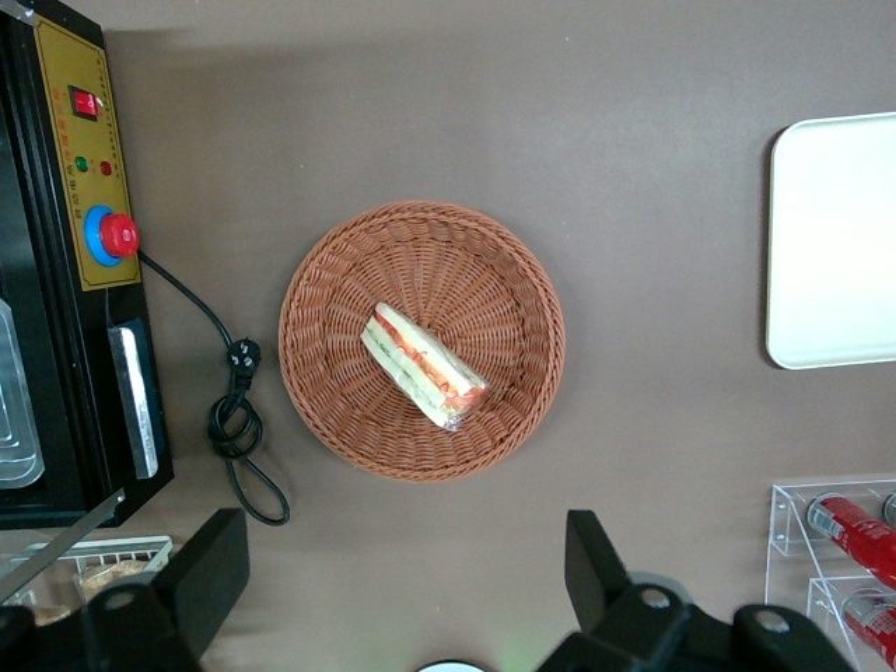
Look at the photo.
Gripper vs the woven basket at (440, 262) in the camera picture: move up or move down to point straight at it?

up

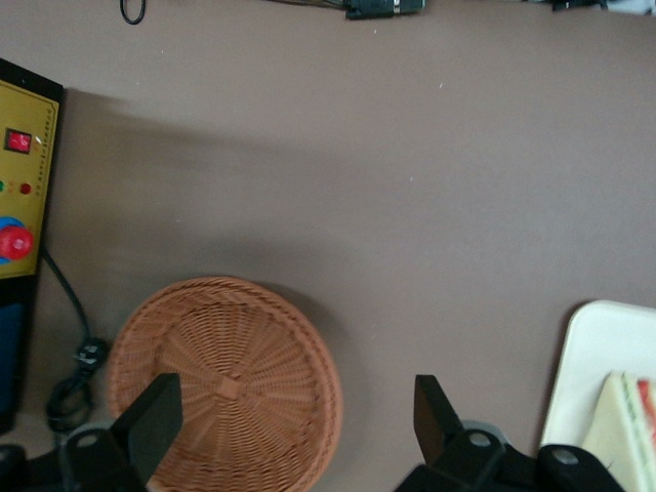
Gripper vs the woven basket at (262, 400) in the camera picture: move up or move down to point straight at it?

down

